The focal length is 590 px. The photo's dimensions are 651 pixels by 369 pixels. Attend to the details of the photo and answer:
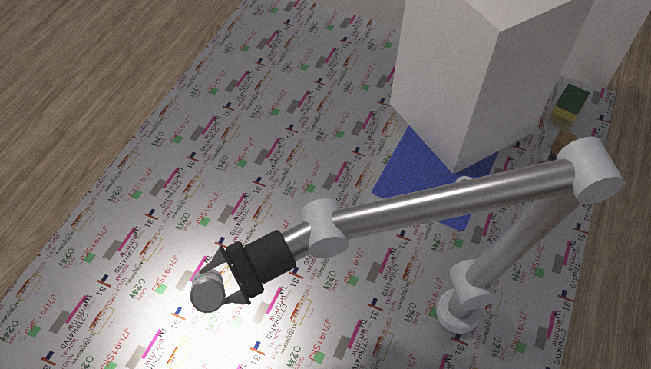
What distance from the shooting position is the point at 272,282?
1.32 metres

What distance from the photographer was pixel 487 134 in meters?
1.43

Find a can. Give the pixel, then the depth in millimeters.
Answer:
[207, 291], 895 millimeters

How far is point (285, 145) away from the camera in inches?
60.71

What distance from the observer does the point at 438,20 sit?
127.7 cm

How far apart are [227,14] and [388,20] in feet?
3.31

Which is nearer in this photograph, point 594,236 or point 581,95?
point 581,95

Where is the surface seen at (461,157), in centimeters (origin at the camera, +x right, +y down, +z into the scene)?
(33.4, -6.5, 145.1)

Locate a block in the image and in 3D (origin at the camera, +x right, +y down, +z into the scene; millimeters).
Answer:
(562,141), at (604, -111, 1510)

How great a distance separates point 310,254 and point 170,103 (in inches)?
32.36

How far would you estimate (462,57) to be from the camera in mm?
1259

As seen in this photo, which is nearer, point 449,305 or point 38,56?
point 449,305

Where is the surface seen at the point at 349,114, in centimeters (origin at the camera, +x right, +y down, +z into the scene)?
(6.6, -18.9, 160.7)

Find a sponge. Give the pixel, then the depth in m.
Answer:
[570, 102], 1.598 m

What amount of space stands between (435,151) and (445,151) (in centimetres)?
4.6

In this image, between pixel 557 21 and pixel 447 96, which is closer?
pixel 557 21

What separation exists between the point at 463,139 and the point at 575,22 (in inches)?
13.47

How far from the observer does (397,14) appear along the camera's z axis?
2038 mm

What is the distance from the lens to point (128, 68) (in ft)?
8.44

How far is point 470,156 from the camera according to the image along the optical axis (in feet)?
4.84
